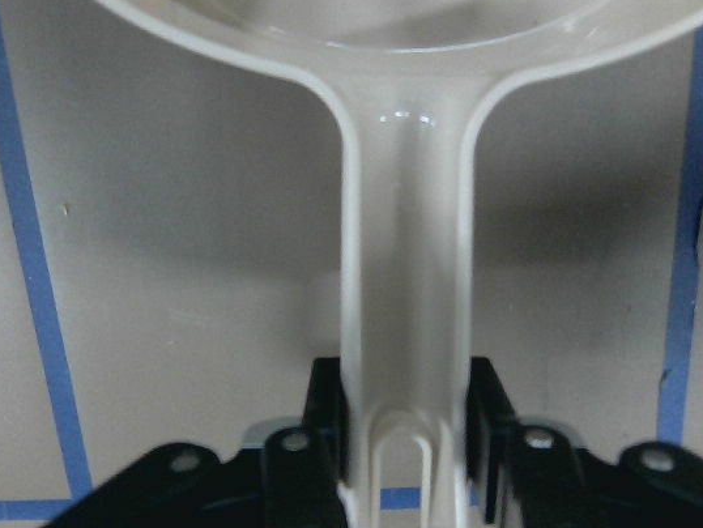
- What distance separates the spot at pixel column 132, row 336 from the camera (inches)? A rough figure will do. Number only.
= 9
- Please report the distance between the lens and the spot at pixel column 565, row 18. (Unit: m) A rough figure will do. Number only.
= 0.18
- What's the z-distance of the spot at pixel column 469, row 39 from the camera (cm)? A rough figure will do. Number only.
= 19
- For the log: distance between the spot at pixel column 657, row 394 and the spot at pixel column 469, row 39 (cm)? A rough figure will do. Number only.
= 15
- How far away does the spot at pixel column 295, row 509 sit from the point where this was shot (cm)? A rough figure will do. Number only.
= 9
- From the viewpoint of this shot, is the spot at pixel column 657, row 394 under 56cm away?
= yes
